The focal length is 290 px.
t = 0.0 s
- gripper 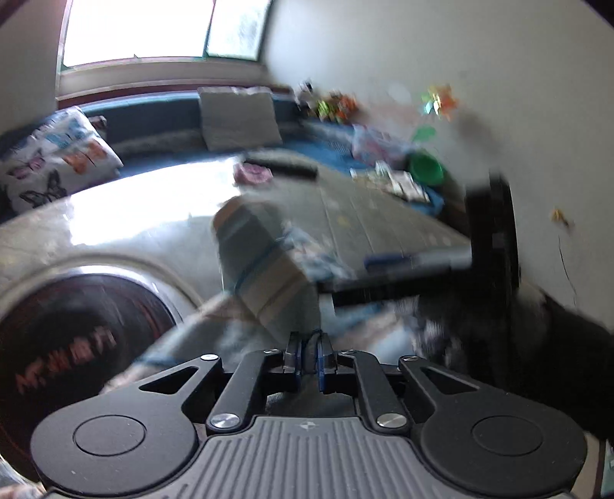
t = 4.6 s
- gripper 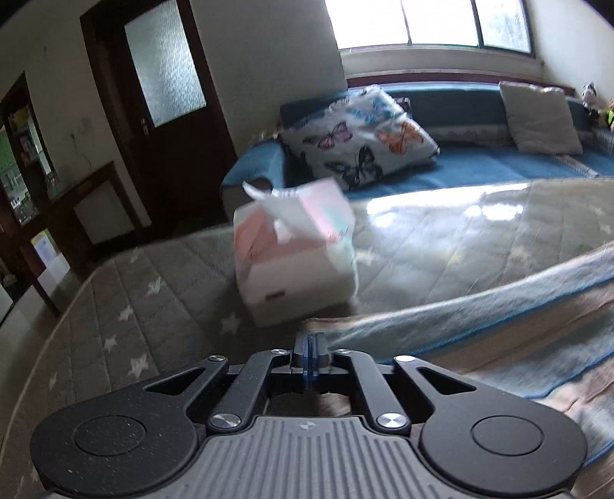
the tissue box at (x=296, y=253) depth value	0.20 m
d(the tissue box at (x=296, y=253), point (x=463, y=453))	0.17 m
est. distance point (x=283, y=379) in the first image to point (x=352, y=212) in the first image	0.41 m
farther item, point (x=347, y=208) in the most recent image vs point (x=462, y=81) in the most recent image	point (x=462, y=81) in the most recent image
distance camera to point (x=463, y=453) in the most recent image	0.04 m
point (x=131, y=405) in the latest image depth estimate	0.06 m
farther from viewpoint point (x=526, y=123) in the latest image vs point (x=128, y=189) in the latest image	point (x=128, y=189) in the latest image
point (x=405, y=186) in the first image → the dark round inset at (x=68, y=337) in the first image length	1.64 m
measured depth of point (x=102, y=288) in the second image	0.35 m
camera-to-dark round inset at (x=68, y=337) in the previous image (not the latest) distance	0.18 m
